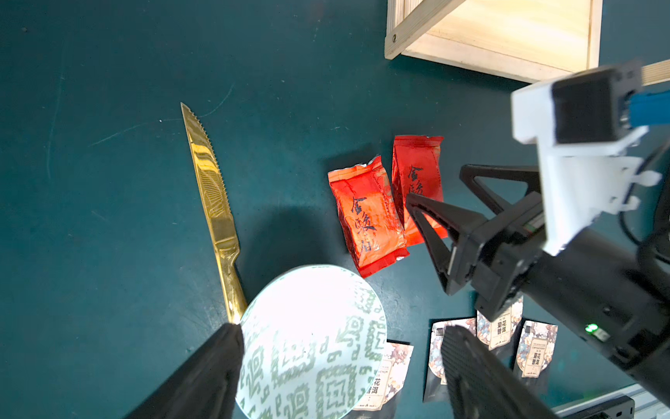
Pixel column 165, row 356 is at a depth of 22.1 centimeters.
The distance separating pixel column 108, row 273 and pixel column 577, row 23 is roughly 54.5 centimeters.
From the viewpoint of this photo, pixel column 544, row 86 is 12.5 centimeters away.
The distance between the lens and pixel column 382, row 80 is 25.3 centimeters.
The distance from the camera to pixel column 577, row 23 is 30.0 centimeters.
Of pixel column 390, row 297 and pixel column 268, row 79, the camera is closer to pixel column 268, row 79.
